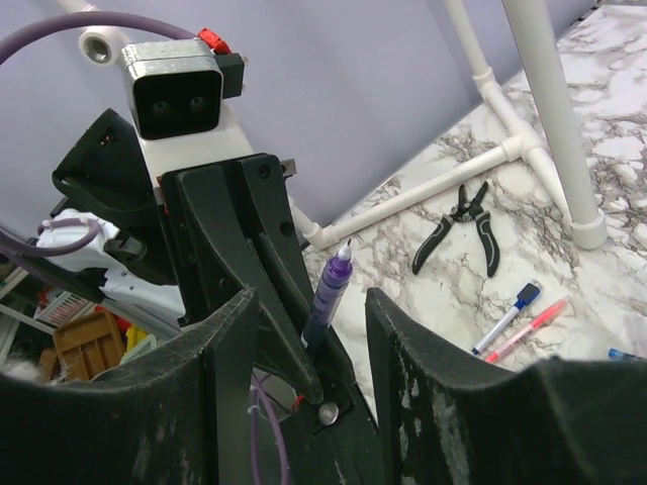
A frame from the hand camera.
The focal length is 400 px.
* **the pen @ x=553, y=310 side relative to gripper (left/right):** right
